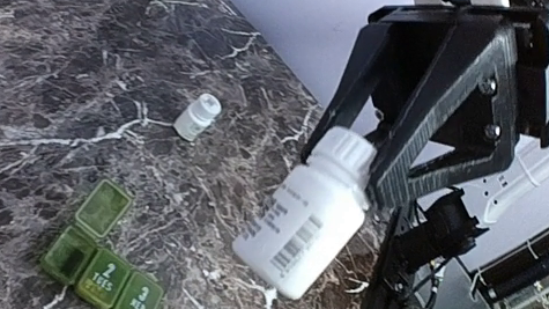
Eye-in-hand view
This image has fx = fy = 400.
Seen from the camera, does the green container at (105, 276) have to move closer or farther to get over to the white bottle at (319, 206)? closer
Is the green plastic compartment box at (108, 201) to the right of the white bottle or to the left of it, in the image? left
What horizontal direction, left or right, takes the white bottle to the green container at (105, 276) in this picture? left
